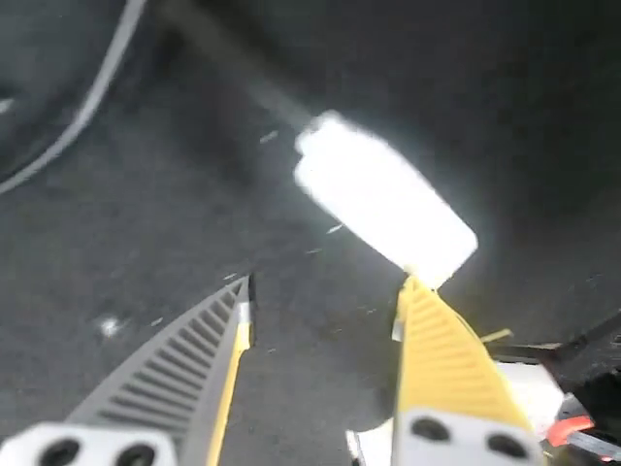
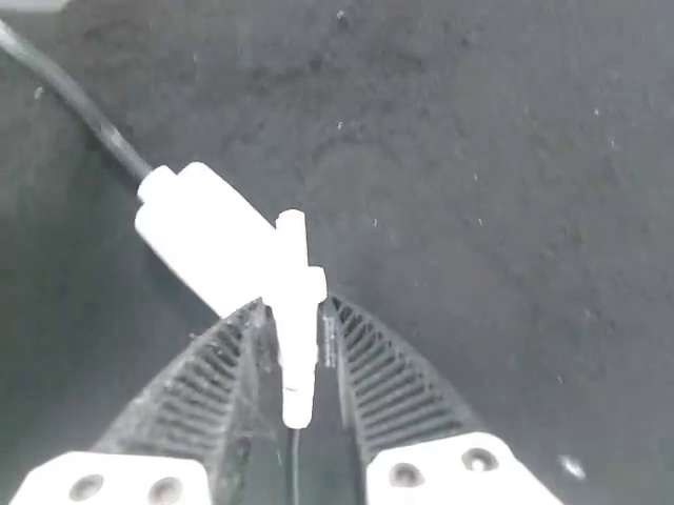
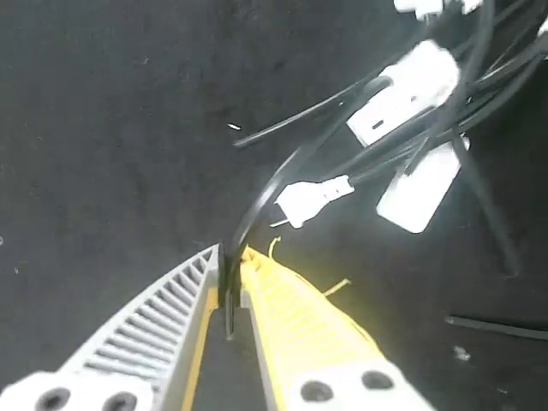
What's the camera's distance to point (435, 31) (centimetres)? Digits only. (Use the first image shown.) 11.7
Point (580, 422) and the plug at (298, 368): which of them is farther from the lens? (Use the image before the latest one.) point (580, 422)
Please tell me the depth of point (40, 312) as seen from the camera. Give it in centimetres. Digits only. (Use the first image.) 15.2
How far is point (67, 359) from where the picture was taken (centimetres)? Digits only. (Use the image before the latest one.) 15.3
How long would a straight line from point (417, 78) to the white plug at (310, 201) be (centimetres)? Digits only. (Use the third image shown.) 7.4
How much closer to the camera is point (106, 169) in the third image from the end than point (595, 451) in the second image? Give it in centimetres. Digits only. 6.3
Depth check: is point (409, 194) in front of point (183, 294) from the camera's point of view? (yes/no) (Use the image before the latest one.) no
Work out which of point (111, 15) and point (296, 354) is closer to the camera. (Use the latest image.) point (296, 354)
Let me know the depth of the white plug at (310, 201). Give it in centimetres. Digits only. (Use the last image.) 19.6
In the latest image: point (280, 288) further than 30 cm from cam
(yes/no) no
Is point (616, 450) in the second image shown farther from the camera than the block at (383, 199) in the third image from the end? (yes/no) yes
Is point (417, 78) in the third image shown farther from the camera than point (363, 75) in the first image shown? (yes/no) yes
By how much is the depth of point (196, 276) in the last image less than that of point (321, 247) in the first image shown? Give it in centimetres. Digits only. 4.1
